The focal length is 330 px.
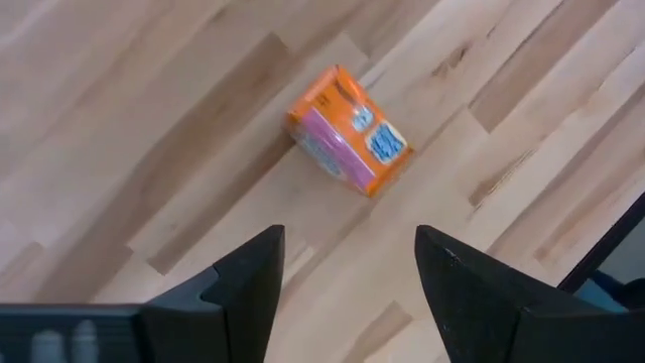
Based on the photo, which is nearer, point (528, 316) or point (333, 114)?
point (528, 316)

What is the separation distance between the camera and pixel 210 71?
0.29m

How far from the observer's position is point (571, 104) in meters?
0.35

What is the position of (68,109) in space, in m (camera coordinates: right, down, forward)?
(-0.223, -0.065, 0.280)

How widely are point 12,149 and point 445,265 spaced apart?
359 mm

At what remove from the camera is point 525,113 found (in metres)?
0.34

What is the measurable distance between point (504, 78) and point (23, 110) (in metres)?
0.45

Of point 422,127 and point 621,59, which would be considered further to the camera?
point 621,59

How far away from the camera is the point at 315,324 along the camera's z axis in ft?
1.08

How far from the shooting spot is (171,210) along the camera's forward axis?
301 mm

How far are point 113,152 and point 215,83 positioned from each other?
0.360 ft

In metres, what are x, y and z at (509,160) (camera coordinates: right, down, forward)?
(0.197, -0.025, 0.347)

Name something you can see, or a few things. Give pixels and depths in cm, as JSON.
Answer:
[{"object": "box", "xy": [347, 131], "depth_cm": 19.2}]

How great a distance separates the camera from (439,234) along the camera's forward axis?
0.10m

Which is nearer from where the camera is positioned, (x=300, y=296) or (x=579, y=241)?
(x=300, y=296)

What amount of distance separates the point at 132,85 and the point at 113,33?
0.149 ft

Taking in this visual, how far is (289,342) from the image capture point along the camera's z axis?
32.8 cm

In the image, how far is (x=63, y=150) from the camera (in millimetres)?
283
